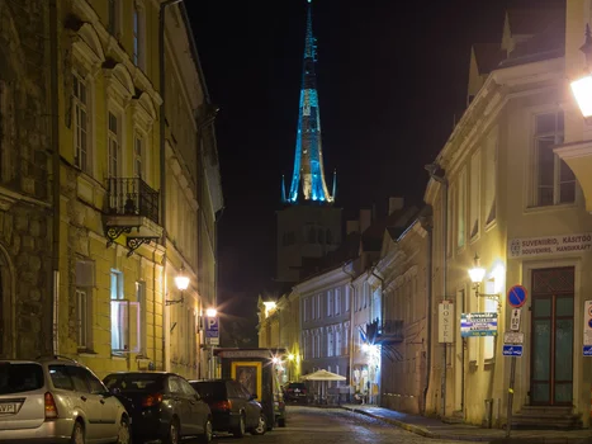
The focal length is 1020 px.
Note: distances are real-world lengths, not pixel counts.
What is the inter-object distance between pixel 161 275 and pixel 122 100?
6.96m

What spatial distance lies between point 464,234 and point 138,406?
17.3 meters

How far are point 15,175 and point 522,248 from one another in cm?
1364

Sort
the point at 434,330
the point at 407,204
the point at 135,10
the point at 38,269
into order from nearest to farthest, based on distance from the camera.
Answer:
the point at 38,269
the point at 135,10
the point at 434,330
the point at 407,204

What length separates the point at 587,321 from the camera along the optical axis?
70.1ft

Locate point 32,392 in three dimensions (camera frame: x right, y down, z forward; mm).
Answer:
(-3882, 2511, 15135)

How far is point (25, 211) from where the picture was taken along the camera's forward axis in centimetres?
1905

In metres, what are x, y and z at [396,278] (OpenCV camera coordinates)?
(5.11, 2.88, 51.92)

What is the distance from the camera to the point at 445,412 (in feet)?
115

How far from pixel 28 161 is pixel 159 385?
4.91m

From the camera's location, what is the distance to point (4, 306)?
18.5m

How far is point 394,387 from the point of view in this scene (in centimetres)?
5173

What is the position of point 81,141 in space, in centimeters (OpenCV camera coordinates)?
(-470, -177, 2249)

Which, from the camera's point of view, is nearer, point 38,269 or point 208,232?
point 38,269

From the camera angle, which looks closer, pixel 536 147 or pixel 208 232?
pixel 536 147

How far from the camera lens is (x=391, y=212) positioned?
2993 inches

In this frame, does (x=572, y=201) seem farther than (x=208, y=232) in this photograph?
No

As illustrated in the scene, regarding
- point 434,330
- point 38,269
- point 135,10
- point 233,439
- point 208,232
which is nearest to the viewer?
point 38,269

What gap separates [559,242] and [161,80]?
12.9m

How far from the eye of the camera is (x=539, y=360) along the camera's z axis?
26.4 meters

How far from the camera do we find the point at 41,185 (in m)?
19.6

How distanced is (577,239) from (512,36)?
6.82 metres

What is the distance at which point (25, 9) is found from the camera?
1925 cm
